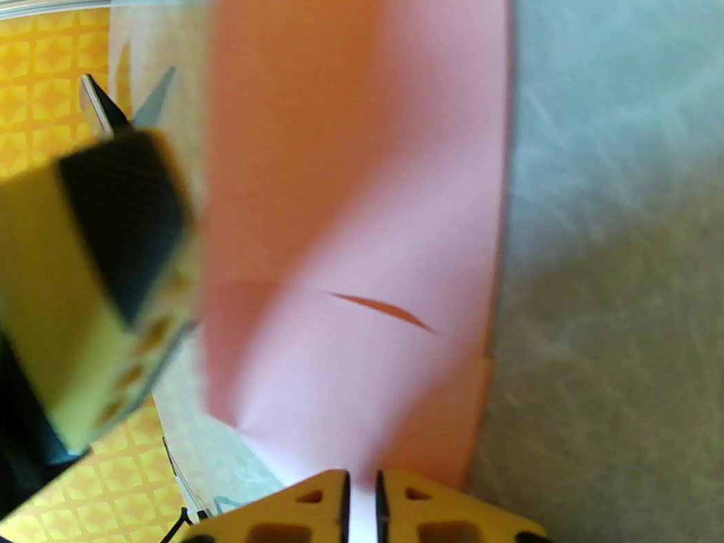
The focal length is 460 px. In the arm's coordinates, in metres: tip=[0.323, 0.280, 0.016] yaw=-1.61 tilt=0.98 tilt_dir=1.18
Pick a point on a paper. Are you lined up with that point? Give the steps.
Paper: pixel (360, 59)
Going straight down, the gripper lands at: (394, 460)
Error right in the picture ≈ -0.010 m
Error up in the picture ≈ 0.085 m
Picture right, in the arm's axes = (cos(yaw), sin(yaw)) = (cos(-1.61), sin(-1.61)) = (-0.039, -0.999)
Picture up, in the arm's axes = (-sin(yaw), cos(yaw)) = (0.999, -0.039)
Move = error right × picture right + error up × picture up = -0.010 × (-0.039, -0.999) + 0.085 × (0.999, -0.039) = (0.085, 0.007) m
New position = tip + move = (0.323, 0.280) + (0.085, 0.007) = (0.408, 0.287) m
Length of the move = √(0.085² + 0.007²) = 0.085 m
Lined up (within 0.02 m)? 0.085 ≥ 0.02, so no
